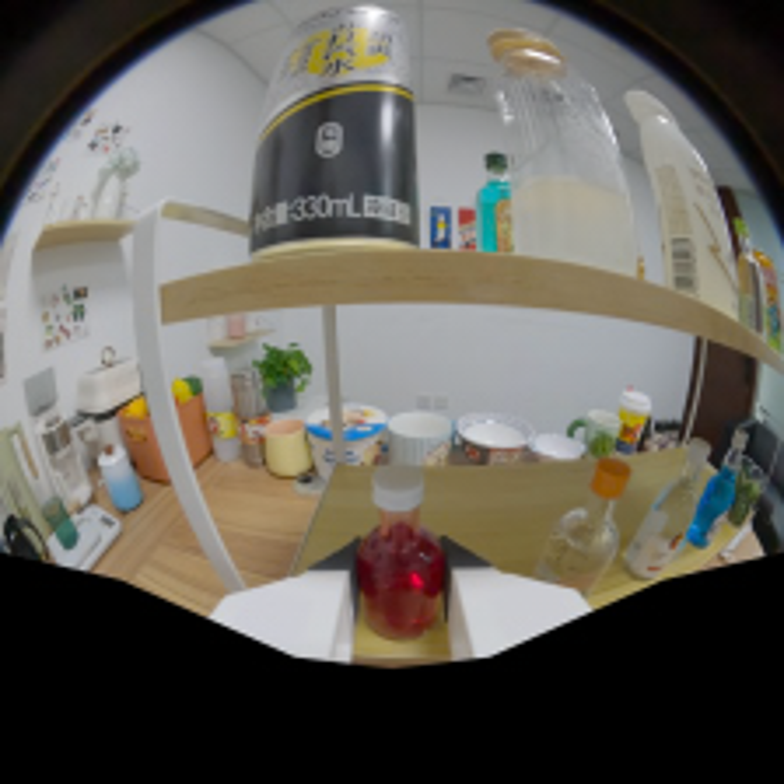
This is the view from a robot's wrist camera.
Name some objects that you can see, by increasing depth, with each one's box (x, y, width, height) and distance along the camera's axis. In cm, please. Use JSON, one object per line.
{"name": "bottle with orange cap", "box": [536, 458, 94, 137], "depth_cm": 10.3}
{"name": "clear glass bottle", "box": [476, 154, 38, 98], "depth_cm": 16.6}
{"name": "orange basket", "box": [119, 396, 95, 87], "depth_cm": 42.9}
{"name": "white and blue bucket", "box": [304, 402, 84, 78], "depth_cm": 48.9}
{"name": "yellow cup", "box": [266, 420, 46, 60], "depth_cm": 52.3}
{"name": "white plastic bottle", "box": [203, 357, 39, 105], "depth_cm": 54.8}
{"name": "white ceramic bowl", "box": [532, 434, 52, 28], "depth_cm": 55.0}
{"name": "green potted plant", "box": [256, 343, 56, 70], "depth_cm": 124.3}

